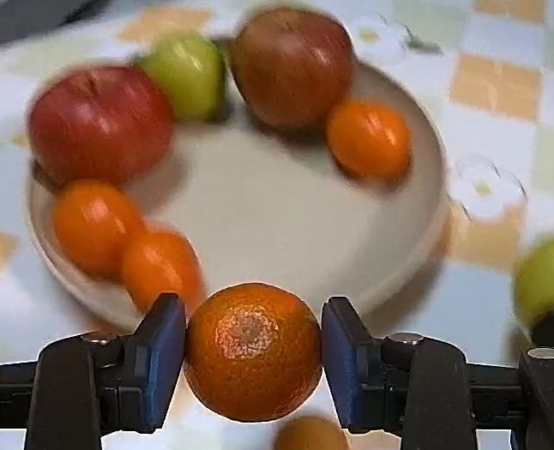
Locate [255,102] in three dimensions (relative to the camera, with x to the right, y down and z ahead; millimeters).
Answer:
(-11, -60, 310)

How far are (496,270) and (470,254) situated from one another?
0.01 metres

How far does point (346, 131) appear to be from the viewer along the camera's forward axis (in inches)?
11.69

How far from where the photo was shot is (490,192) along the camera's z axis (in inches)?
12.21

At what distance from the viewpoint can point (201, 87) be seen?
31.7 centimetres

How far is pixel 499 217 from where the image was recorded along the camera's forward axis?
0.982ft

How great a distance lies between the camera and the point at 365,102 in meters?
0.30

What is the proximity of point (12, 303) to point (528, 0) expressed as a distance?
0.40 metres

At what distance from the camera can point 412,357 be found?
0.11 metres

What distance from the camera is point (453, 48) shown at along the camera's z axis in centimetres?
38.9

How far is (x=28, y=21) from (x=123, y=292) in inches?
38.45

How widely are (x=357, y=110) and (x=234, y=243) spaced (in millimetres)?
85

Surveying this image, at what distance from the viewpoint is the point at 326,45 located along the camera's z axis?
29.9 cm

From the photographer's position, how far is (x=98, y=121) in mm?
266

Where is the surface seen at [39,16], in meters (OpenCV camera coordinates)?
(-0.441, -0.382, 1.092)

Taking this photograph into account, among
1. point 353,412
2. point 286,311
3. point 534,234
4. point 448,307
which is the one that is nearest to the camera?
point 353,412

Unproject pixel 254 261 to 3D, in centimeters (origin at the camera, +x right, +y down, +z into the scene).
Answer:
(-1.0, 1.6, 28.2)

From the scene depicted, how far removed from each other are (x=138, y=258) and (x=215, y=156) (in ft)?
0.31

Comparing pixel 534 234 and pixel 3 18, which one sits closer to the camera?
pixel 534 234

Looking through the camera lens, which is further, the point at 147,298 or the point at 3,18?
the point at 3,18

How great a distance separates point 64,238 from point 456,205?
18.2 centimetres

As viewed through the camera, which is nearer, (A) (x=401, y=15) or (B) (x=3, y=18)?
(A) (x=401, y=15)

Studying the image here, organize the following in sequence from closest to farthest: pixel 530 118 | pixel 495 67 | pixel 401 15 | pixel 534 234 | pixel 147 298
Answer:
pixel 147 298
pixel 534 234
pixel 530 118
pixel 495 67
pixel 401 15
